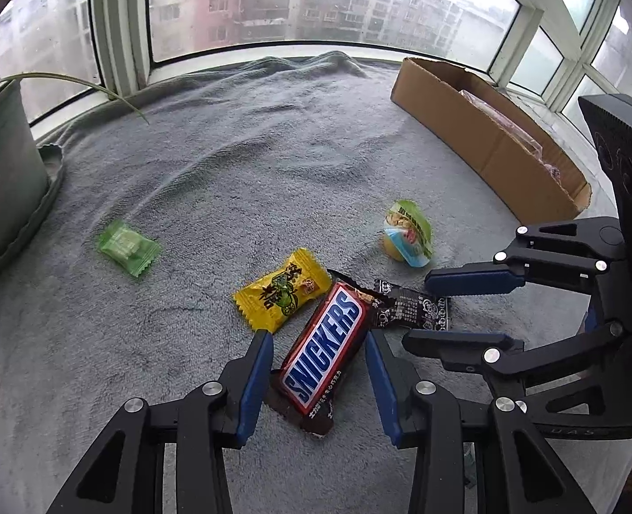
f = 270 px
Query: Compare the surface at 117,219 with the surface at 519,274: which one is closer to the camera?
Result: The surface at 519,274.
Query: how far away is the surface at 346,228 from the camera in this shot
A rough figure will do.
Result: About 169 mm.
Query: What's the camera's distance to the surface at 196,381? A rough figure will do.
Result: About 109 mm.
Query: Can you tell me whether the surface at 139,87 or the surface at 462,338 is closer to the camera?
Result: The surface at 462,338.
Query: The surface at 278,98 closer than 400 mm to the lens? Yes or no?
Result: Yes.
